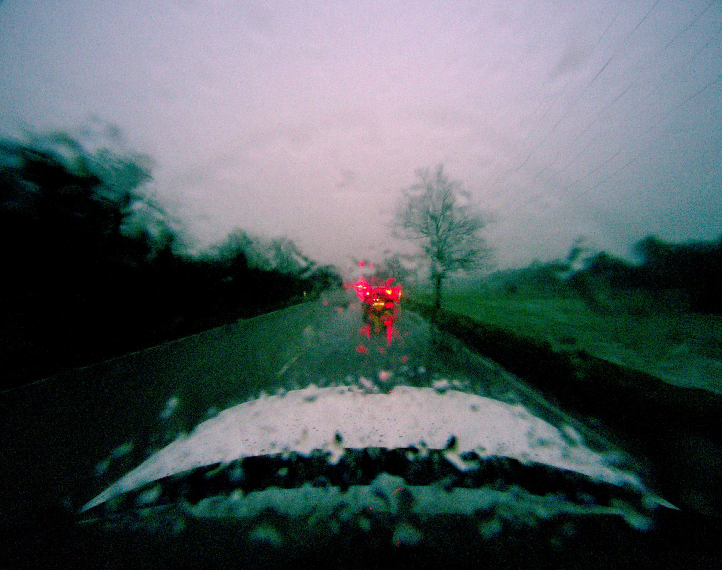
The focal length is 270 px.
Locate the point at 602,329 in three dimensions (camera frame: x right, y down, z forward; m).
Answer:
(23.44, 4.50, 26.83)

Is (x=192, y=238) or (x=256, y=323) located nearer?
(x=256, y=323)

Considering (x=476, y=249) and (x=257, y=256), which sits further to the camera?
(x=257, y=256)

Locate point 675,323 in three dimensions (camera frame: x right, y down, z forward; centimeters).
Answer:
(3391, 432, 2956)

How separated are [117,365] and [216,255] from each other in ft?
60.6

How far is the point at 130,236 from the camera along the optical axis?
13.5 meters

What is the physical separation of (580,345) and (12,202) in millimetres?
29442

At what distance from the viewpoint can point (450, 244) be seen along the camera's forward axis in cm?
2532

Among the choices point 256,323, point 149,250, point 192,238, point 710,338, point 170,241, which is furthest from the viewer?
point 710,338

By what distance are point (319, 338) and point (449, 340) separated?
363cm

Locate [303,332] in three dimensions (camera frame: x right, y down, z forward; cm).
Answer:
(-202, 157, 875)

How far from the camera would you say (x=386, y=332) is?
1373cm

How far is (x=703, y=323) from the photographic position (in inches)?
1149

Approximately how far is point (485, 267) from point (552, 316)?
73.6 ft

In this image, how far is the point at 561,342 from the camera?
20448 mm

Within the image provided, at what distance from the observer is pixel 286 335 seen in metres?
8.21

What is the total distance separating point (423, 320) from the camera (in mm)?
11258

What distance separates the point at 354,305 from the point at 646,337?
25.3 metres

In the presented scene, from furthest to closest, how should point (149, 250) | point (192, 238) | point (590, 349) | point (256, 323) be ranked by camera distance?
1. point (590, 349)
2. point (192, 238)
3. point (149, 250)
4. point (256, 323)

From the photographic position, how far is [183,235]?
1600 cm

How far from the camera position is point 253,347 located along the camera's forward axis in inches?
266

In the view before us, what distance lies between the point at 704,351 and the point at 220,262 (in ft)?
114

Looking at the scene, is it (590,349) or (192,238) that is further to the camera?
(590,349)
